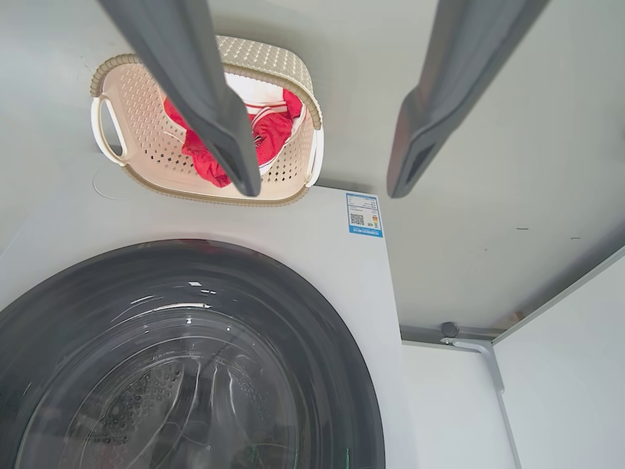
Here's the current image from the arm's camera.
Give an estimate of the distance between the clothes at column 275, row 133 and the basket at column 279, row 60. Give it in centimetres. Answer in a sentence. I'd say 10.8 cm.
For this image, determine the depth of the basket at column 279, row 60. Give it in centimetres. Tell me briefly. 38.5 cm, roughly.
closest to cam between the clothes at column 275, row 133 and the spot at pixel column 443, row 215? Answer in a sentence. That would be the clothes at column 275, row 133.
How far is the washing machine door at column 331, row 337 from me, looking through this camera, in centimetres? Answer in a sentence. I'd estimate 42.6 cm.
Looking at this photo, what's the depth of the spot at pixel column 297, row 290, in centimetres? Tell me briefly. 45.2 cm.
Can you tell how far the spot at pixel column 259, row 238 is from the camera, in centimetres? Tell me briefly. Somewhere near 53.5 cm.
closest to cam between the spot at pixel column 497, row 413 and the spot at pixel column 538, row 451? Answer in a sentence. That would be the spot at pixel column 538, row 451.
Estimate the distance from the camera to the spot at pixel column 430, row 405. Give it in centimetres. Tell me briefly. Close to 98.1 cm.
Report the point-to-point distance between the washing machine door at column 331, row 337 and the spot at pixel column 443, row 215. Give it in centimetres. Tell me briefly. Just about 44.3 cm.
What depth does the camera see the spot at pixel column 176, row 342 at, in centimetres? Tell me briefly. 44.5 cm or so.
